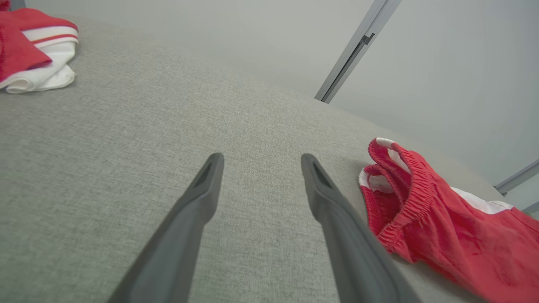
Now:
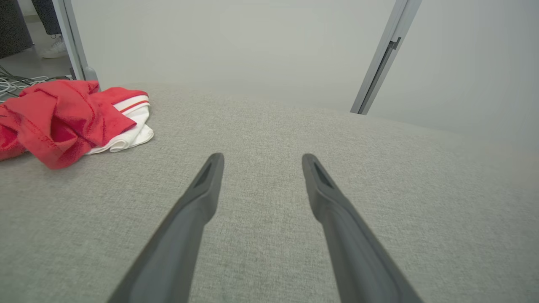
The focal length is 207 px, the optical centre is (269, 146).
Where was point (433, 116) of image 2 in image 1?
[386, 117]
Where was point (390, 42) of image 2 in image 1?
[364, 36]
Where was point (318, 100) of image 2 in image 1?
[285, 81]
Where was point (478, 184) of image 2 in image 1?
hidden
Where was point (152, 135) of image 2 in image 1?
[72, 80]
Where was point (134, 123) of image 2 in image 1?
[48, 60]
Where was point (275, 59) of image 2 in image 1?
[247, 27]
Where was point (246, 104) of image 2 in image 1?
[205, 67]
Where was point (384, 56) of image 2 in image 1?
[355, 49]
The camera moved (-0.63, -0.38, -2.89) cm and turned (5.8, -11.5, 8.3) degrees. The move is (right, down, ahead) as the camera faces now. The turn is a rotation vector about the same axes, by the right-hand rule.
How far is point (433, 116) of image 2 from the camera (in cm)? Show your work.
Same point in image 1: (386, 117)
Lens distortion: small
With the camera's turn undone = (386, 117) rotated by (-5.8, 11.5, -8.3) degrees = (441, 113)
Disparity in x = 441 - 433 = 8 px, too small to triangulate
Depth ≈ 71.6 cm
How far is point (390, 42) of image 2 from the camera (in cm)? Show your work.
Same point in image 1: (364, 36)
Lens distortion: small
With the camera's turn undone = (364, 36) rotated by (-5.8, 11.5, -8.3) degrees = (396, 35)
Disparity in y = 35 - 42 = -7 px, too small to triangulate
Depth ≈ 61.4 cm
